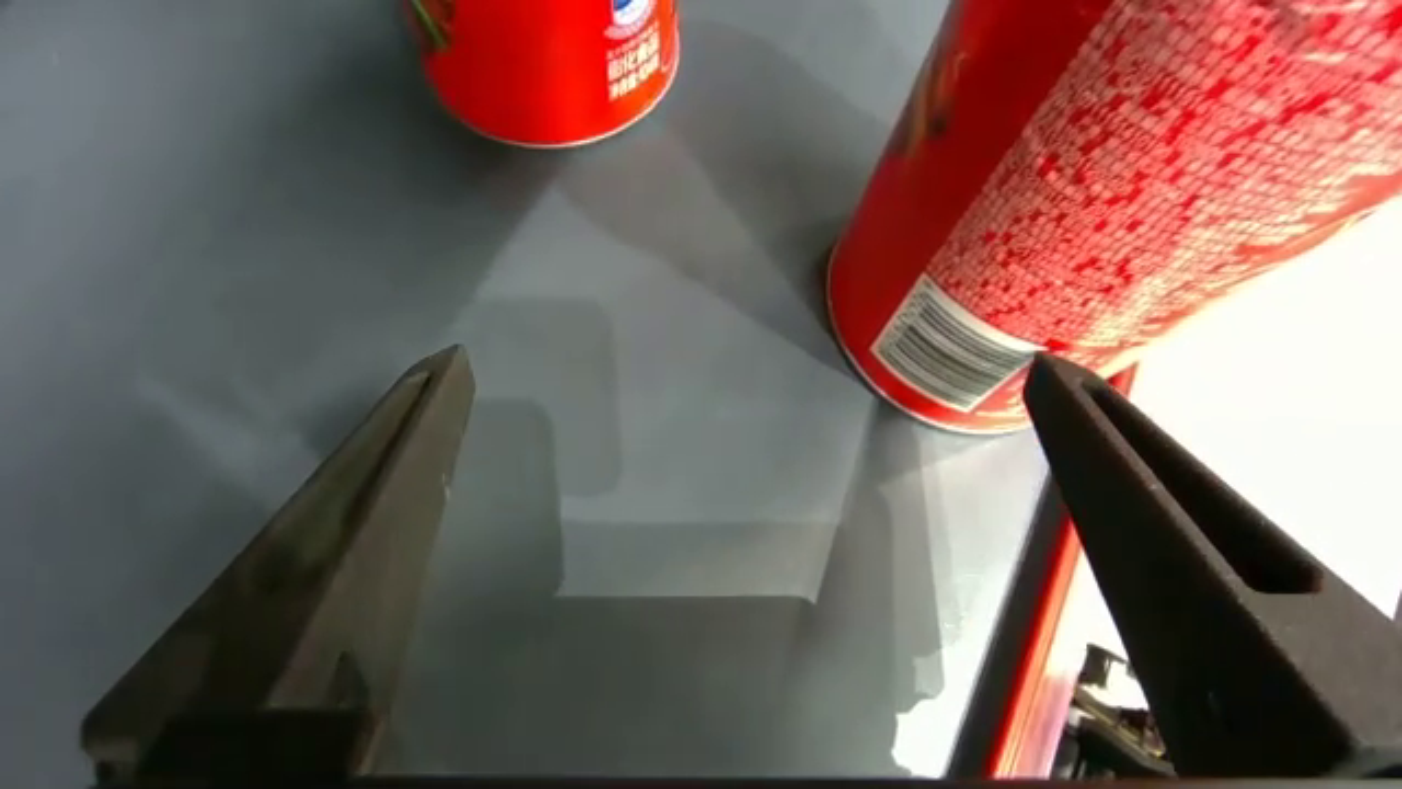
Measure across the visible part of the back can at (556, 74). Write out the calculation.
Actual size ≈ 6.2 cm
Endpoints: (426, 74), (675, 74)
Apparent size = 675 - 426 = 249 px
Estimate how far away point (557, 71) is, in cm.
16.1
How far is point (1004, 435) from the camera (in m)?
0.165
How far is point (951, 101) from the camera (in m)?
0.108
